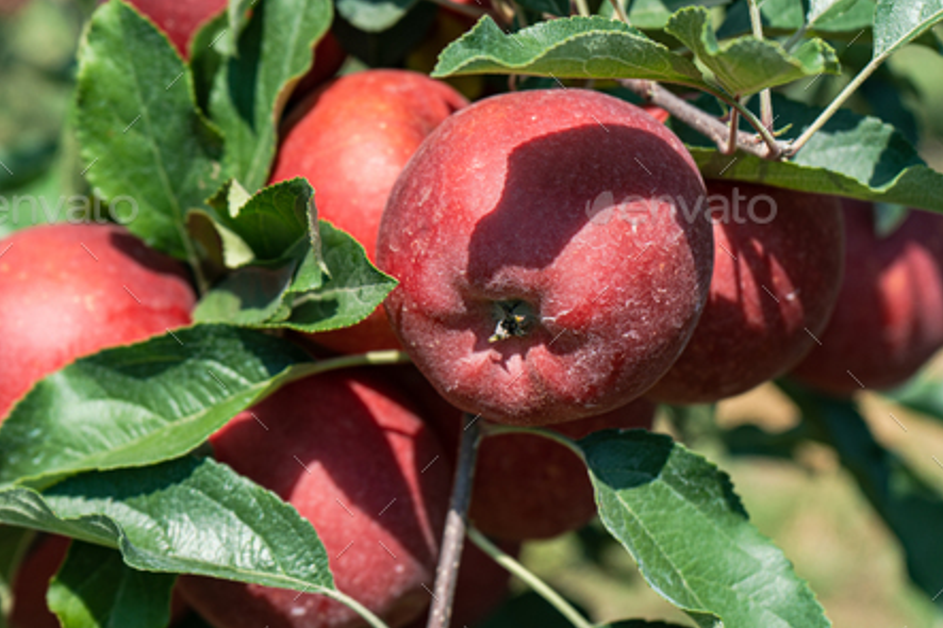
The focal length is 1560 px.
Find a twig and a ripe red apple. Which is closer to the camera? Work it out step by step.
Twig: at (450, 558), depth ≈ 38.1 cm
Ripe red apple: at (548, 256), depth ≈ 34.6 cm
Depths: 34.6 < 38.1
Answer: ripe red apple
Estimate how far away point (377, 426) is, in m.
0.41
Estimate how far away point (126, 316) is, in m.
0.43
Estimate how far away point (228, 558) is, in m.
0.38
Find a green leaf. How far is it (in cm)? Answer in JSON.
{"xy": [169, 503], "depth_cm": 38.4}
